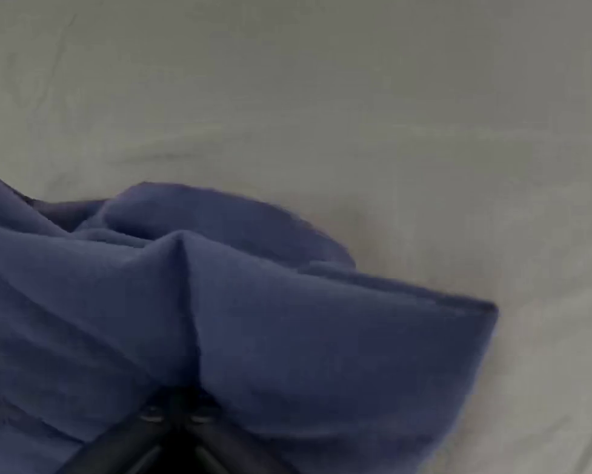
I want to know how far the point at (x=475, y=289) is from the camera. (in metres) 0.146 m
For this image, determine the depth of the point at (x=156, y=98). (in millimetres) 196 mm
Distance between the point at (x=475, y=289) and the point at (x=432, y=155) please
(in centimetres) 7.1 cm
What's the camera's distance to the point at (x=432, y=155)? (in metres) 0.175 m
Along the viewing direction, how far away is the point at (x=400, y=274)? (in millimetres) 148 mm
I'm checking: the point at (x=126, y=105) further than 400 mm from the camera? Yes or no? no
